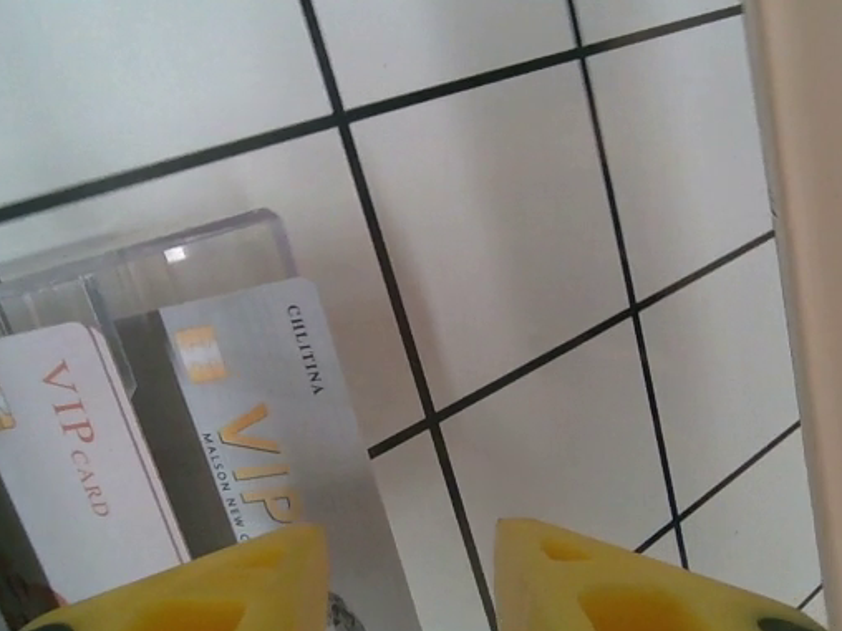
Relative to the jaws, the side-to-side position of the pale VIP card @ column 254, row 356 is 29 millimetres left.
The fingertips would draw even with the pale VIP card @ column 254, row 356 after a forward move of 40 millimetres.
